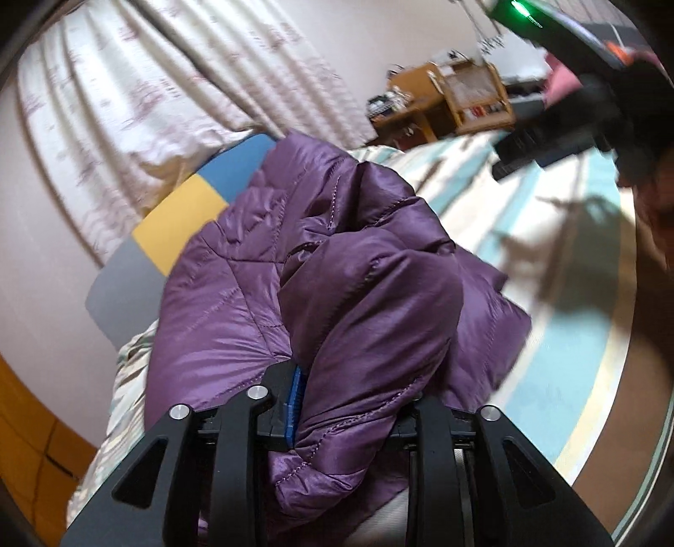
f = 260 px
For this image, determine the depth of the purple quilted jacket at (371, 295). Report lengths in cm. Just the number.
7.4
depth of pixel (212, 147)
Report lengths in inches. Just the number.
37.8
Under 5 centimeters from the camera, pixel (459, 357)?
No
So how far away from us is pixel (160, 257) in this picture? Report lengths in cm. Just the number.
82.6
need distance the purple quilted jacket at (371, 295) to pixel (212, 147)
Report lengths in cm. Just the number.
121.6
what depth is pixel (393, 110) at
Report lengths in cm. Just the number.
135.8
